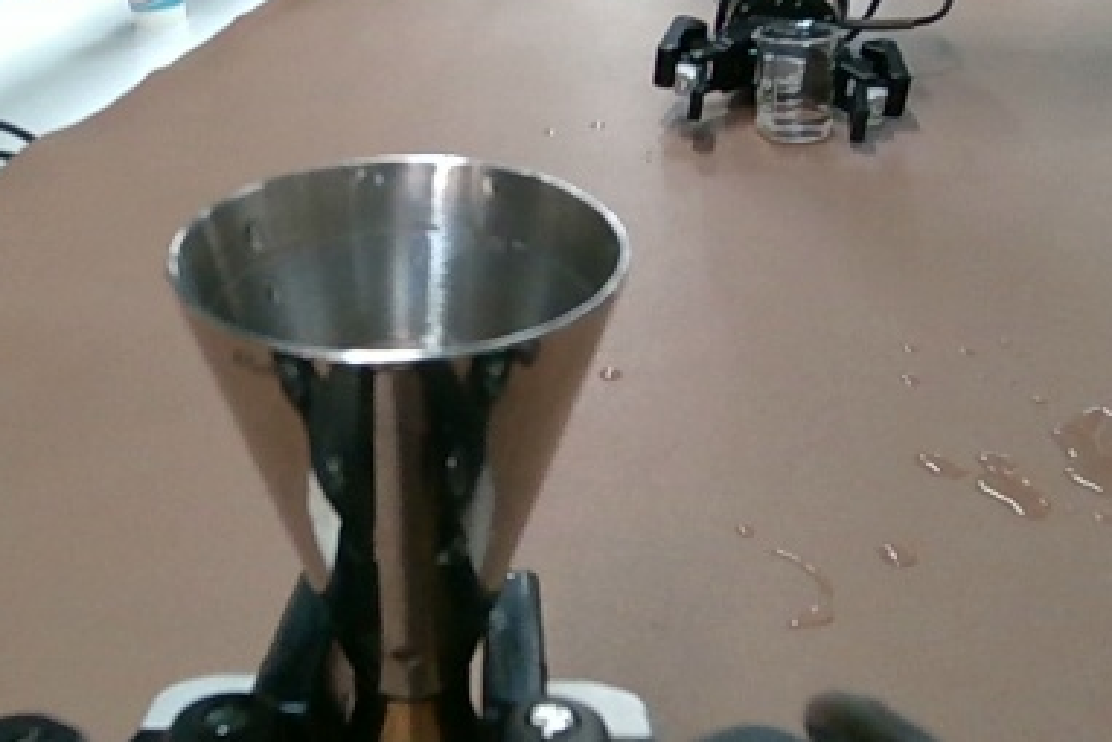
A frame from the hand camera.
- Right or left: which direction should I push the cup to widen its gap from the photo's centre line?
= right
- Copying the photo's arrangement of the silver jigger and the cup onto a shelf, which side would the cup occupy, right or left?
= right
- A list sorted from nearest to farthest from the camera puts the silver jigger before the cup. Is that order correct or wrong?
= correct
